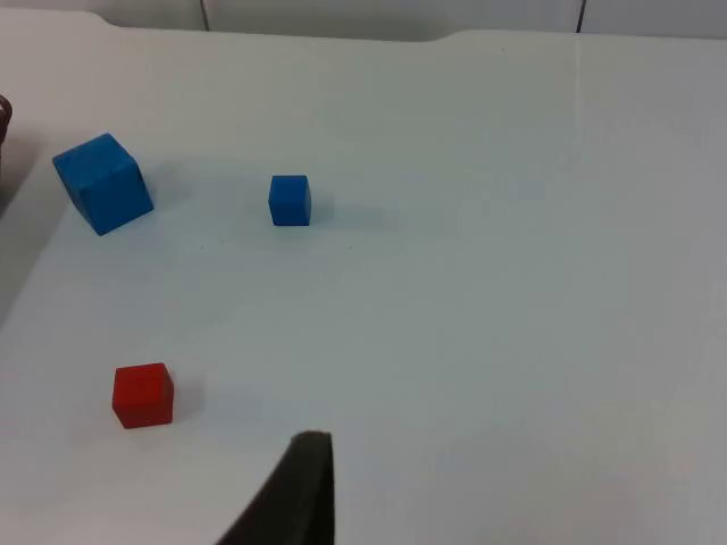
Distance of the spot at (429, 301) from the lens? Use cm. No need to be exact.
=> It's about 50 centimetres away.
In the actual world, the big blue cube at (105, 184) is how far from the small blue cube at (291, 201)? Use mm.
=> About 140 millimetres apart.
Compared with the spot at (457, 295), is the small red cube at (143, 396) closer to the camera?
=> yes
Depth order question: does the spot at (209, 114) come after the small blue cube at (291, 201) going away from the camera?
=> yes
